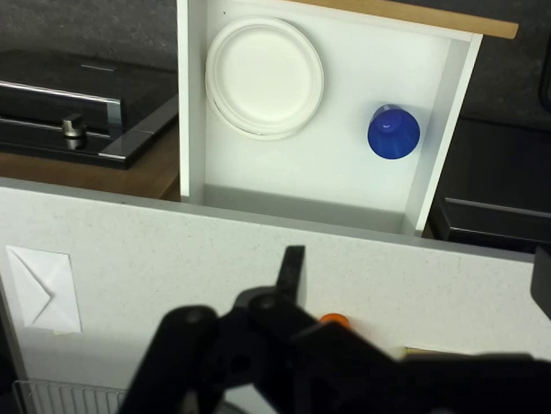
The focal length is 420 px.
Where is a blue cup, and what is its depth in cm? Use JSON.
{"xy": [392, 127], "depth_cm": 60.7}
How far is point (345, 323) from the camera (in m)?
0.68
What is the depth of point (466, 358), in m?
0.10
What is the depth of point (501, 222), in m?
0.72
